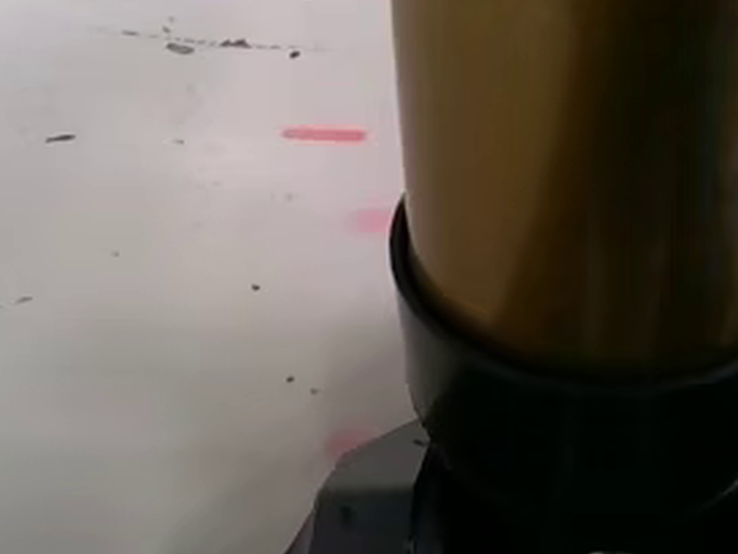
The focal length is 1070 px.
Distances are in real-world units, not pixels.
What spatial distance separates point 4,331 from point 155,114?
0.140 ft

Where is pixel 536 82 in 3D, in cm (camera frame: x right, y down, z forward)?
(0.9, -1.0, 5.6)

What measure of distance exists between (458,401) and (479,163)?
0.018 meters

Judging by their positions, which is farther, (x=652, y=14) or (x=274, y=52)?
(x=274, y=52)

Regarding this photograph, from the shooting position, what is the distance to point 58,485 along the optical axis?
10.8cm

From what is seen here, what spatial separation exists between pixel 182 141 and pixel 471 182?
0.094 m

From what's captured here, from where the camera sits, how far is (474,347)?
6.8cm

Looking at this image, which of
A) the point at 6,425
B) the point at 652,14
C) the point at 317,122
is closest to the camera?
the point at 652,14

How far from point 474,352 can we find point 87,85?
0.110 metres

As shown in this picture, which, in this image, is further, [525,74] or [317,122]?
[317,122]

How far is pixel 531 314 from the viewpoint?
0.064 meters

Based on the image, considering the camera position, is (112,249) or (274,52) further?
(274,52)

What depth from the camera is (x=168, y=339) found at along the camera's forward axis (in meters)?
0.122

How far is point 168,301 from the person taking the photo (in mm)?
127

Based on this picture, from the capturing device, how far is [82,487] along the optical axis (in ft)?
0.354

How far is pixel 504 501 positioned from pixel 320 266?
0.194 ft

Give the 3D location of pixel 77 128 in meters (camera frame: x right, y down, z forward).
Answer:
(-0.040, -0.020, 0.154)

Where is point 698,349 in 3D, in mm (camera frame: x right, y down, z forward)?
(20, 4, 63)

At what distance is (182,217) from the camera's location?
138 mm

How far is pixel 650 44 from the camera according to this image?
5.3 cm

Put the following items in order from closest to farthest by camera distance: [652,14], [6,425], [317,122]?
[652,14] < [6,425] < [317,122]

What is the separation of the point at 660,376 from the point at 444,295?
1.4 centimetres

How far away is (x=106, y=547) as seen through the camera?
0.103m
